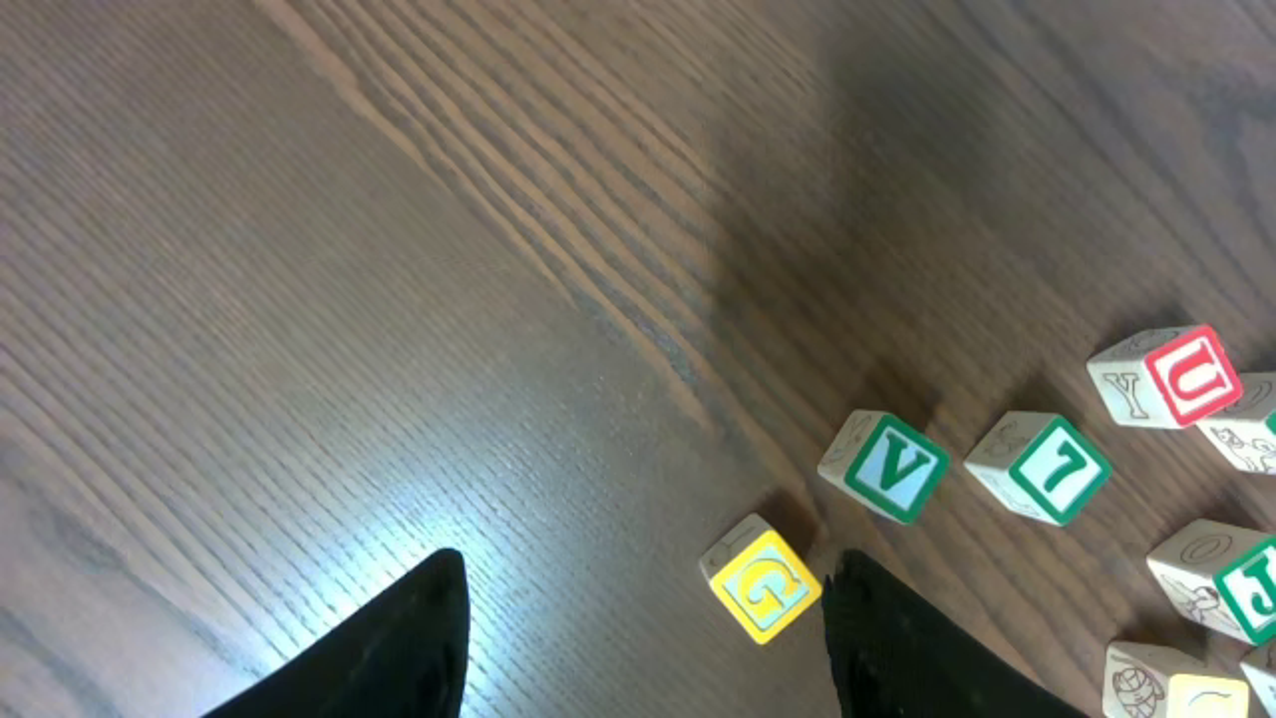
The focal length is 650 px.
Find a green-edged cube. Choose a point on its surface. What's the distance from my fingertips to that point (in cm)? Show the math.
Where the fingertips would meet: pixel (635, 589), depth ~ 9.5 cm
Green-edged cube: pixel (884, 461), depth ~ 22.9 cm
Ahead = object depth - fingertip depth = 22.9 - 9.5 = 13.4 cm
Right of the fingertips ~ 8.7 cm
Down from the fingertips ~ 0.2 cm
Straight-line distance = sqrt(ahead**2 + right**2 + down**2) = sqrt(13.4**2 + 8.7**2 + 0.2**2) = 16.0 cm
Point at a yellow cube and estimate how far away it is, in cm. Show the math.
Location: (764, 585)
Opposite edges: (725, 607), (790, 551)
Size in the image = sqrt((790 - 725)**2 + (607 - 551)**2) = 86 px
Actual size ~ 3.0 cm
Depth = focal length * actual size / size in the image = 650 * 3.0 / 86 = 22.7 cm
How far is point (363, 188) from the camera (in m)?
0.26
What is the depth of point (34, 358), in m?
0.25
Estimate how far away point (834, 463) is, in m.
0.24
